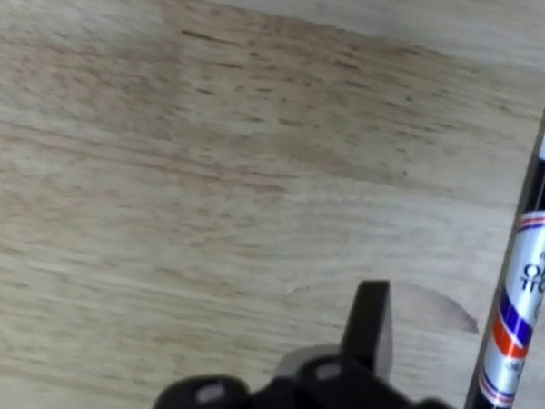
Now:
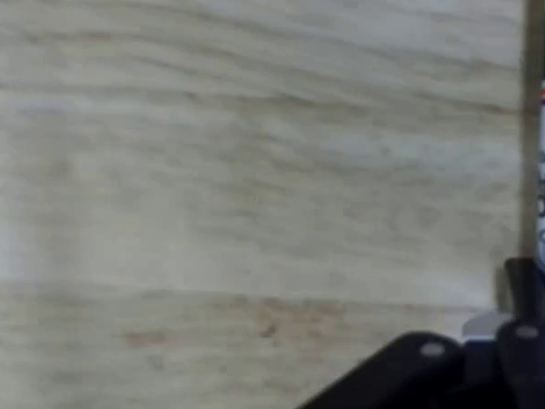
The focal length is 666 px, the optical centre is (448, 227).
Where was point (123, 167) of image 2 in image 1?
out of view
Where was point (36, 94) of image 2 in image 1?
out of view
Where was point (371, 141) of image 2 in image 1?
out of view
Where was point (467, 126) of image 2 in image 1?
out of view
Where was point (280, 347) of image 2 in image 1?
out of view
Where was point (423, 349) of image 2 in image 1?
on the gripper
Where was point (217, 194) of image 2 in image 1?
out of view
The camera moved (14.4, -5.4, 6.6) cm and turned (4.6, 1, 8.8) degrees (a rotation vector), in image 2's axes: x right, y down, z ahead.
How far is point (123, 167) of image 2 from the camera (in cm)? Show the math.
Match in image 1: out of view, so can't triangulate
Depth ≈ 17.0 cm
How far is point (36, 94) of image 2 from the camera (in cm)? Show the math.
Match in image 1: out of view, so can't triangulate
Depth ≈ 16.6 cm
